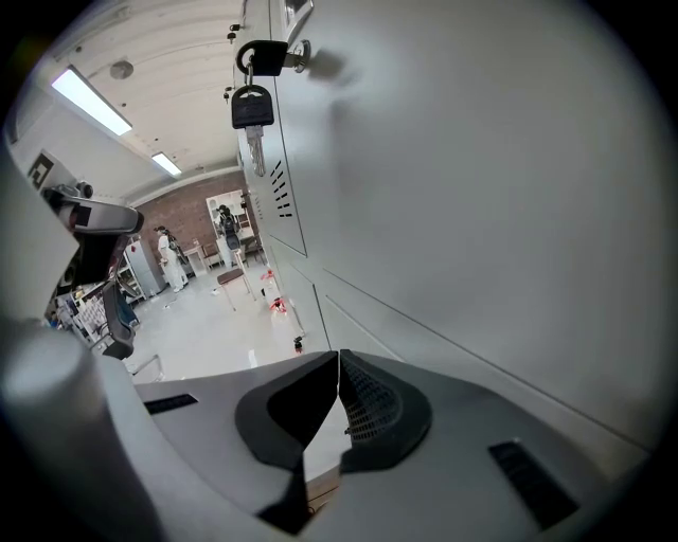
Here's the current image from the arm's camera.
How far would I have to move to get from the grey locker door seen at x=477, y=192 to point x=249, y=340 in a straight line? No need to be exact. 1.7 m
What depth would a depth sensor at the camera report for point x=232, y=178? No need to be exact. 3.1 m
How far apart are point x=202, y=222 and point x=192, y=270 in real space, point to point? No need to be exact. 1.3 m
